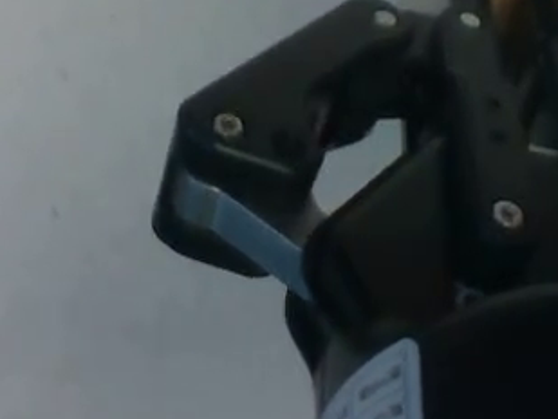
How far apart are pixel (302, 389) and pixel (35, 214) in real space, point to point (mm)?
155 millimeters
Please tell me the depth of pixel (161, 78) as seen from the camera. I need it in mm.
457 millimeters
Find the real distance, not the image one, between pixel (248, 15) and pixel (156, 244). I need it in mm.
124 millimeters
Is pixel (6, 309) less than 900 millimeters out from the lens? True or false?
true
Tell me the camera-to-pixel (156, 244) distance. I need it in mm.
506 millimeters
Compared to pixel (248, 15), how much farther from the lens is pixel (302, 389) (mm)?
109 millimeters
